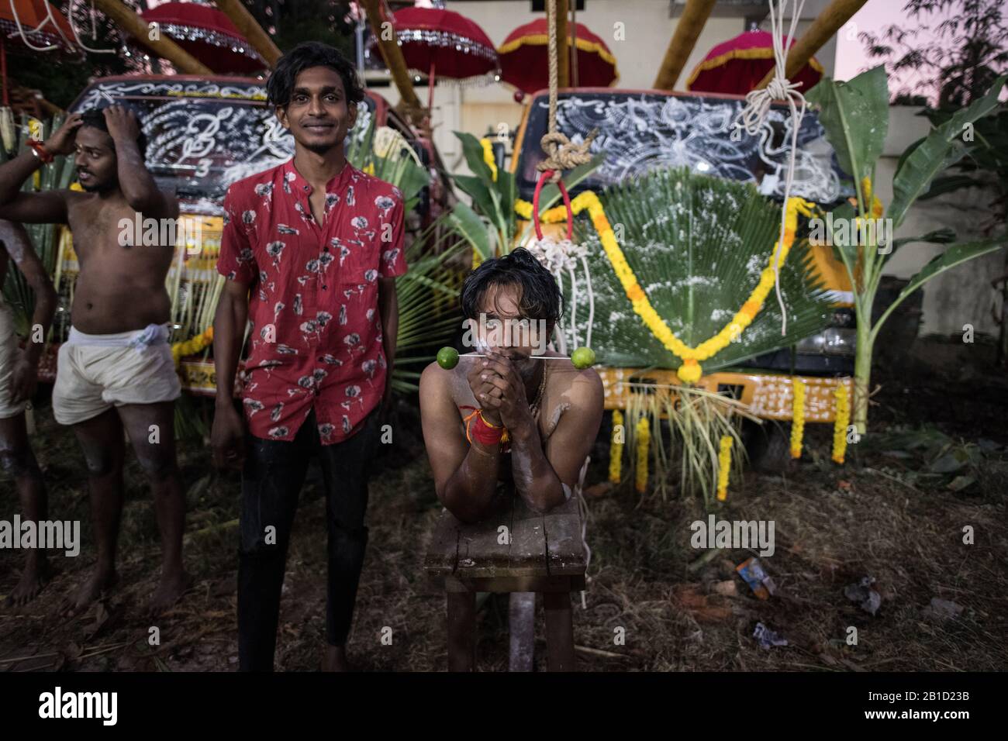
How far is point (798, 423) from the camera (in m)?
2.916
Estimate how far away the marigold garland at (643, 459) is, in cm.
299.4
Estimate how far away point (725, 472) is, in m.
2.855
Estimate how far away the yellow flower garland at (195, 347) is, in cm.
283.4
